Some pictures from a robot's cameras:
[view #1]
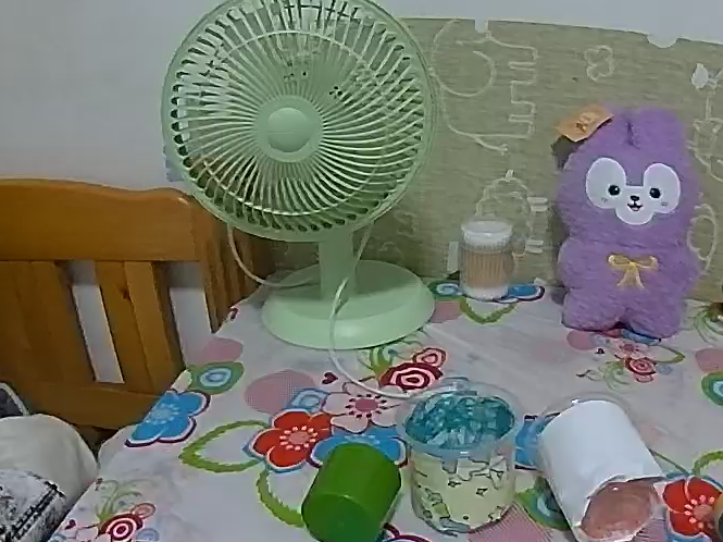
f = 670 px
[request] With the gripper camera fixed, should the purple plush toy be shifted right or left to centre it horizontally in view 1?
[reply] Left
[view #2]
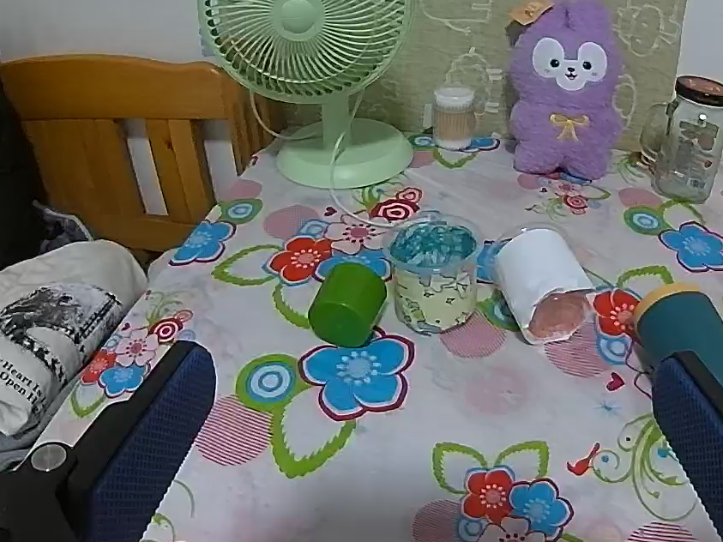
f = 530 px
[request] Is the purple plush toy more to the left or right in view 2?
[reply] Right
